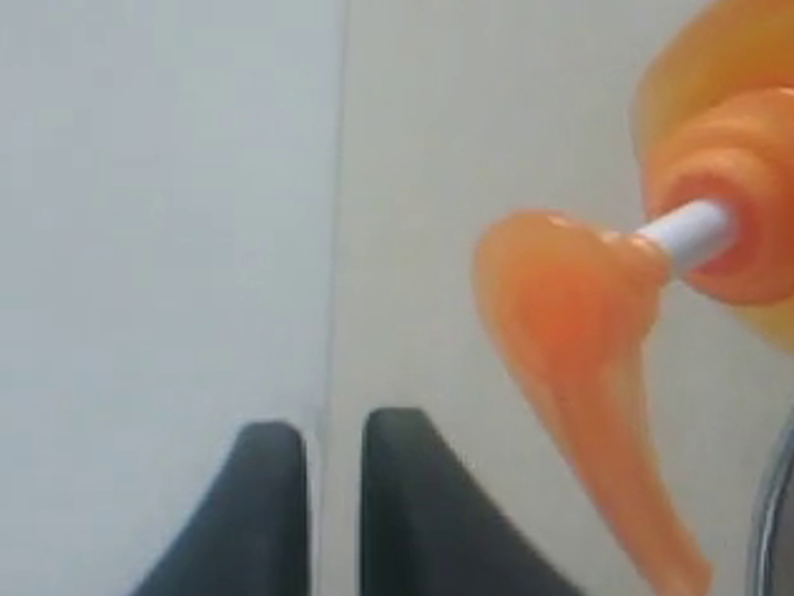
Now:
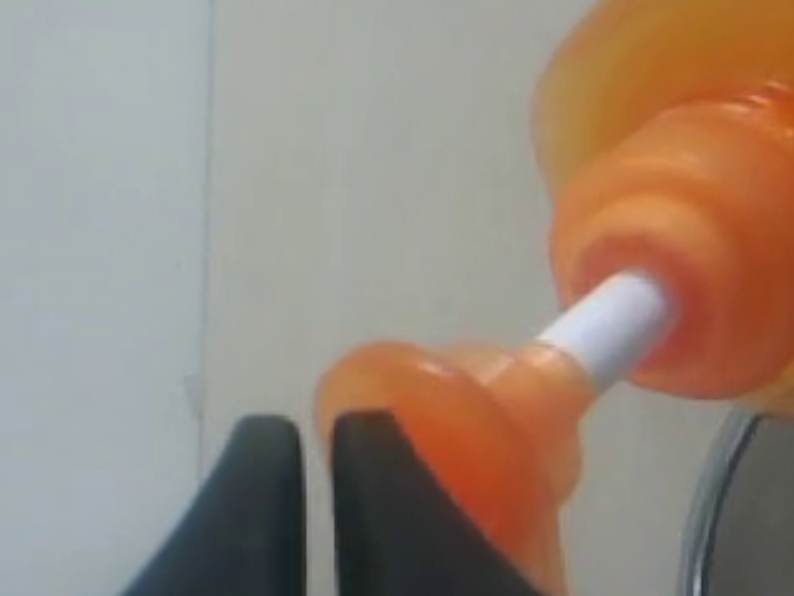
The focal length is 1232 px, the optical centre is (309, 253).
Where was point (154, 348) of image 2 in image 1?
[287, 364]
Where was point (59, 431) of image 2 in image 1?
[203, 435]
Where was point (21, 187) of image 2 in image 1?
[176, 221]
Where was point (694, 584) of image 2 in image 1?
[764, 555]
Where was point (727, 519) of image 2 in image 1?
[792, 498]
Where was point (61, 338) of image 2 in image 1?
[207, 353]
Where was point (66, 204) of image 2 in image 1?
[214, 237]
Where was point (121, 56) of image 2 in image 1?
[265, 110]
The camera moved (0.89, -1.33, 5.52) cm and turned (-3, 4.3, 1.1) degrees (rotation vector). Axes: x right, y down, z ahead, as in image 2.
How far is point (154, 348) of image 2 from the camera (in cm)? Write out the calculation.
Match in image 1: (287, 364)
Lens distortion: small
Corrected for the turn = (287, 364) rotated by (3, -4.3, -1.1) degrees = (196, 301)
Shift in y = 301 - 348 = -47 px
Pixels from centre = 301 - 253 = 48 px
Depth = (focal length * move down - pixels from centre * move ahead) / shift = (1232 * (-1.33) - 48 * 5.52) / (-47) = (-1638.56 - 264.96) / (-47) = -1903.52 / (-47) = 40.5 cm
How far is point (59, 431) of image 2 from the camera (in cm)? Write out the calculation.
Match in image 1: (203, 435)
Lens distortion: small
Corrected for the turn = (203, 435) rotated by (3, -4.3, -1.1) degrees = (113, 374)
Shift in y = 374 - 431 = -57 px
Pixels from centre = 374 - 253 = 121 px
Depth = (focal length * move down - pixels from centre * move ahead) / shift = (1232 * (-1.33) - 121 * 5.52) / (-57) = (-1638.56 - 667.92) / (-57) = -2306.48 / (-57) = 40.5 cm
